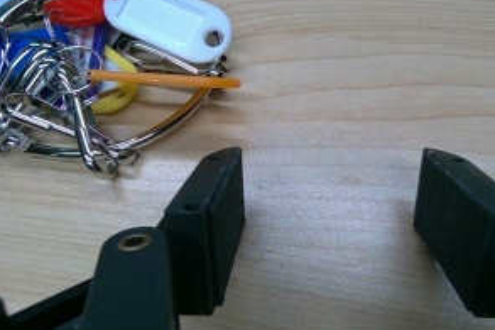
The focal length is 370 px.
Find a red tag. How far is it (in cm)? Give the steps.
Location: (75, 11)
Opposite edges: (43, 7), (102, 7)
Span in the image = 102 − 43 = 59 px
Real span ≈ 2.0 cm
Distance = focal length × real span / span in the image = 370 × 2.0 / 59 = 12.5 cm
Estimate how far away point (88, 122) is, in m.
0.112
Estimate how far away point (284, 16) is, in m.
0.154
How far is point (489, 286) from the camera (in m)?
0.071
